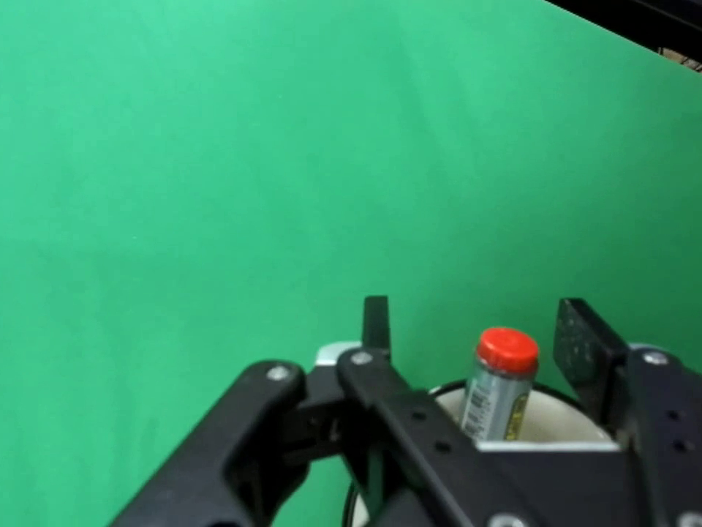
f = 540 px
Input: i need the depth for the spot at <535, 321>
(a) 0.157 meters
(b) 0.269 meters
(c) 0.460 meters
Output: b
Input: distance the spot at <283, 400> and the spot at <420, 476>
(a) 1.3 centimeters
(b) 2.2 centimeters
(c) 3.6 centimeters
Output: c
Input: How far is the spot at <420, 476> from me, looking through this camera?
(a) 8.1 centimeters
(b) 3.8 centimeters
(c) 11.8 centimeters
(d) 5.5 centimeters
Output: a
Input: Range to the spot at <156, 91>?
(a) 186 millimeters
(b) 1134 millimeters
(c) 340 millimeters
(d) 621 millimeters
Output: c
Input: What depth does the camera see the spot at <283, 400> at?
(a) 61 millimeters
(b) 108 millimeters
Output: b
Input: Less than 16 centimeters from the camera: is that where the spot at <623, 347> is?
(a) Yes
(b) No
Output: a
